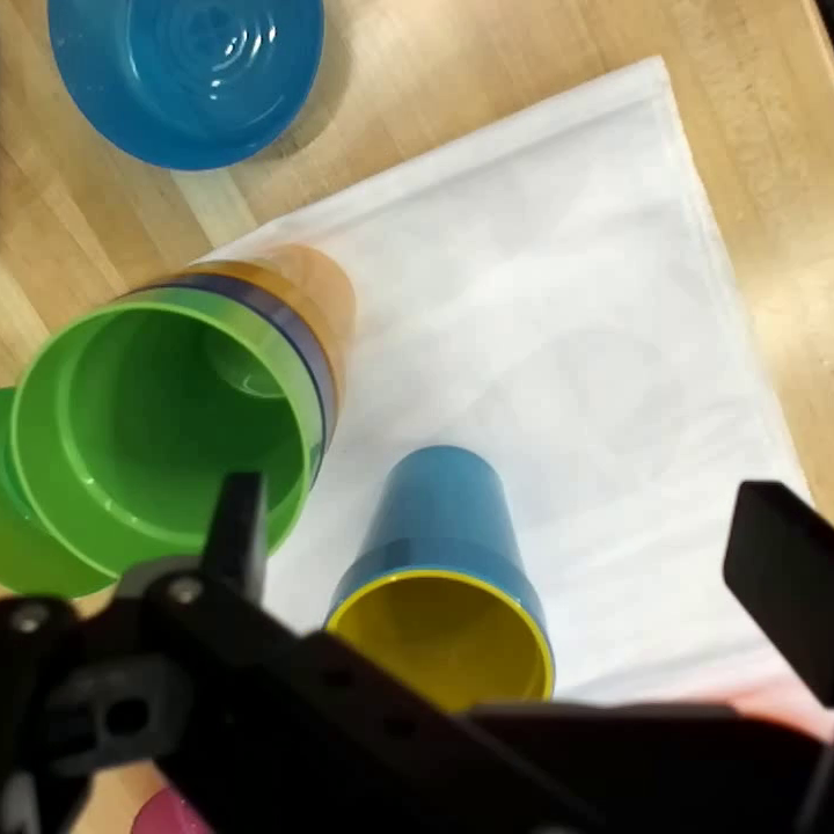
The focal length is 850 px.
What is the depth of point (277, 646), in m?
0.10
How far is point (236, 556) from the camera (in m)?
0.12
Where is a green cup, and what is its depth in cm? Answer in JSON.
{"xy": [163, 401], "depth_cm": 33.0}
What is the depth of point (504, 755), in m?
0.08
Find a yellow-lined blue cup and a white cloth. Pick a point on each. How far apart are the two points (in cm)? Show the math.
Yellow-lined blue cup: pixel (467, 646), depth ≈ 36.5 cm
White cloth: pixel (555, 351), depth ≈ 42.5 cm
Gap in the image plane ≈ 14.2 cm
Depth gap = 42.5 - 36.5 = 6.0 cm
Straight-line distance = √(gap in the image plane² + depth gap²) = √(14.2² + 6.0²) = 15.4 cm
